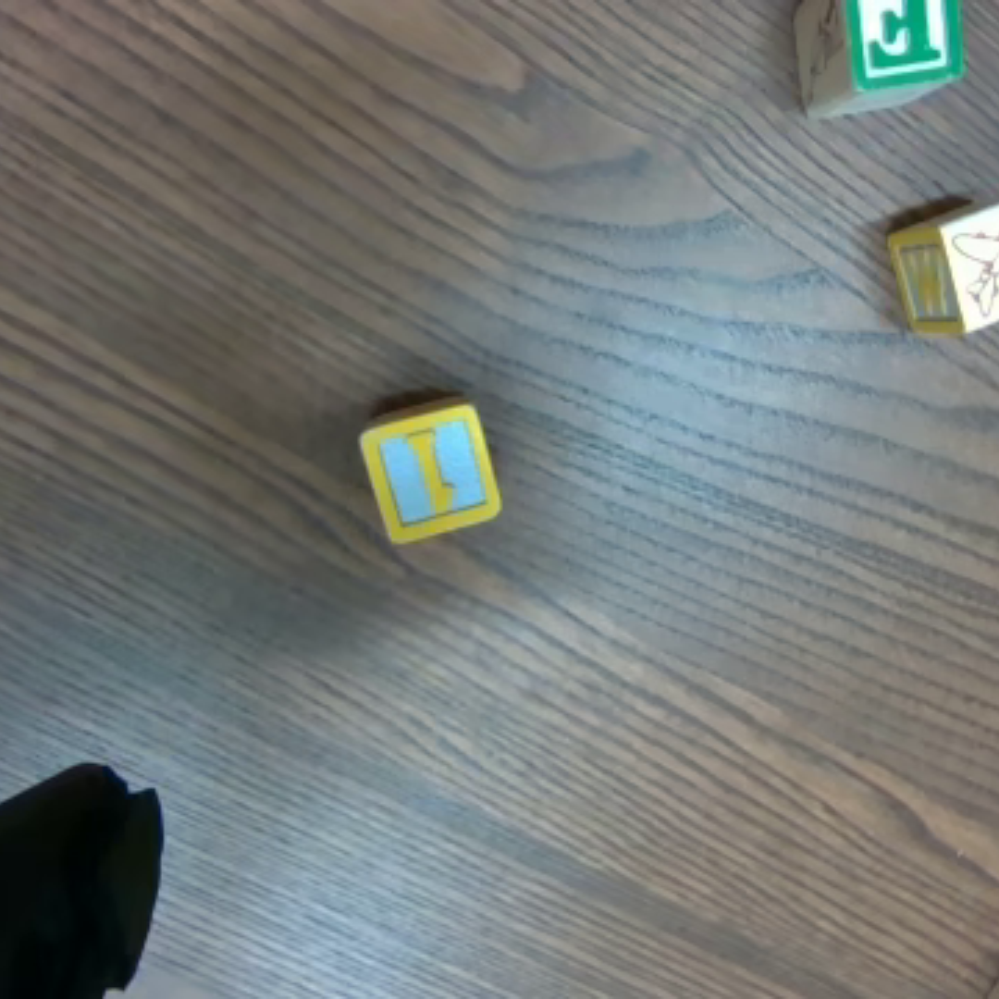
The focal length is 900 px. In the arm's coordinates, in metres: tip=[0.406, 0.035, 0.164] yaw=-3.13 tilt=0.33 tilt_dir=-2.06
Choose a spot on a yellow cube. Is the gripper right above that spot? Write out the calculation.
Yellow cube: at (423, 445)
Where the gripper would land: (474, 521)
Offset right in the picture ≈ -0.015 m
Offset up in the picture ≈ 0.025 m
Picture right, in the arm's axes = (cos(yaw), sin(yaw)) = (cos(-3.13), sin(-3.13)) = (-1.000, -0.012)
Picture up, in the arm's axes = (-sin(yaw), cos(yaw)) = (0.012, -1.000)
Move = offset right × picture right + offset up × picture up = -0.015 × (-1.000, -0.012) + 0.025 × (0.012, -1.000) = (0.015, -0.025) m
New position = tip + move = (0.406, 0.035) + (0.015, -0.025) = (0.421, 0.010) m
Distance to move = √(0.015² + (-0.025)²) = 0.029 m
Lined up (within 0.02 m)? 0.029 ≥ 0.02, so no
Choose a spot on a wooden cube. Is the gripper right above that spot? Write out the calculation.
Wooden cube: at (881, 45)
Where the gripper would land: (474, 521)
Offset right in the picture ≈ 0.099 m
Offset up in the picture ≈ 0.125 m
Picture right, in the arm's axes = (cos(yaw), sin(yaw)) = (cos(-3.13), sin(-3.13)) = (-1.000, -0.012)
Picture up, in the arm's axes = (-sin(yaw), cos(yaw)) = (0.012, -1.000)
Move = offset right × picture right + offset up × picture up = 0.099 × (-1.000, -0.012) + 0.125 × (0.012, -1.000) = (-0.098, -0.126) m
New position = tip + move = (0.406, 0.035) + (-0.098, -0.126) = (0.308, -0.091) m
Distance to move = √((-0.098)² + (-0.126)²) = 0.160 m
Lined up (within 0.02 m)? 0.160 ≥ 0.02, so no
